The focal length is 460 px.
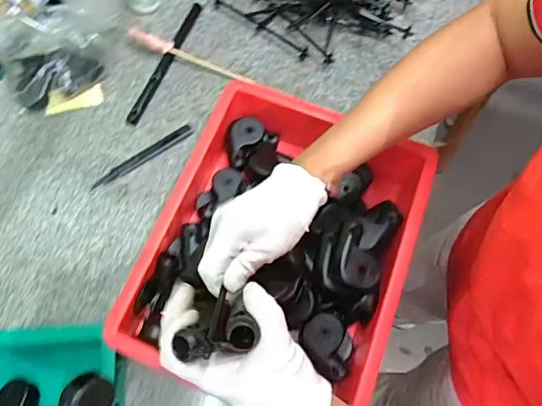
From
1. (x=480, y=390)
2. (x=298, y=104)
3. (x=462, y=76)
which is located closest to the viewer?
(x=462, y=76)

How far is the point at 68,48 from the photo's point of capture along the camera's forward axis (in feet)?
2.00

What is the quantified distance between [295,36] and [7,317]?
53.8 centimetres

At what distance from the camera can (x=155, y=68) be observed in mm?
645

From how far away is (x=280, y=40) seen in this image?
0.68 metres

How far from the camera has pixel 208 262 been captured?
36.8 cm

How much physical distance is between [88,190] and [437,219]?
3.716 feet

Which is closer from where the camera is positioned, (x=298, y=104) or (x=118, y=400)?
(x=118, y=400)

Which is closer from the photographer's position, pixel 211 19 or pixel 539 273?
pixel 539 273

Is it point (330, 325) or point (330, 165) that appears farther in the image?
point (330, 325)

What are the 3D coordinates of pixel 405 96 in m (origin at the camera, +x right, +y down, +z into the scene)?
(0.109, -0.087, 0.386)

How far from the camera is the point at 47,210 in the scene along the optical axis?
57.0 cm

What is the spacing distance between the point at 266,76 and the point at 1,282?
444 mm

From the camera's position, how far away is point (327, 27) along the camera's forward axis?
683mm

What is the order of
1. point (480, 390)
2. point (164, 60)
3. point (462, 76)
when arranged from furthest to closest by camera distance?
1. point (164, 60)
2. point (480, 390)
3. point (462, 76)

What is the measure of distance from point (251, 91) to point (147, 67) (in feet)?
0.60

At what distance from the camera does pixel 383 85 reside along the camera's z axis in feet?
1.31

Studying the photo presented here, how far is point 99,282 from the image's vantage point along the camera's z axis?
544 mm

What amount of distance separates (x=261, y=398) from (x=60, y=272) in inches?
13.01

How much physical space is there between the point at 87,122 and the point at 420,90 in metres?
0.44

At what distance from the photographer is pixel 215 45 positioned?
0.68 meters

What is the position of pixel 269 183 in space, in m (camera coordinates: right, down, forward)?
(-0.002, -0.017, 0.404)

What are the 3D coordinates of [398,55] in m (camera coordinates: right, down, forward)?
(0.185, -0.216, 0.686)
